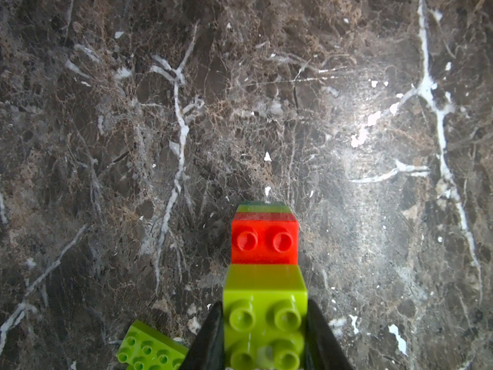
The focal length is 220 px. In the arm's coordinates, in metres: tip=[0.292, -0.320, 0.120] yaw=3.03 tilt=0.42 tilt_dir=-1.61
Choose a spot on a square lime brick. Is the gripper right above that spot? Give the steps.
Square lime brick: at (266, 294)
Spot straight below the gripper: (259, 310)
Offset right in the image ≈ 0.002 m
Offset up in the image ≈ 0.015 m
Image right, in the arm's axes = (cos(yaw), sin(yaw)) = (cos(3.03), sin(3.03)) = (-0.994, 0.111)
Image up, in the arm's axes = (-sin(yaw), cos(yaw)) = (-0.111, -0.994)
Move = offset right * image right + offset up * image up = 0.002 * (-0.994, 0.111) + 0.015 * (-0.111, -0.994) = (-0.004, -0.015) m
Goal = tip + move = (0.292, -0.320) + (-0.004, -0.015) = (0.288, -0.335) m
Length of the move = sqrt((-0.004)^2 + (-0.015)^2) = 0.016 m
Lined up (within 0.02 m)? 0.016 < 0.02, so yes
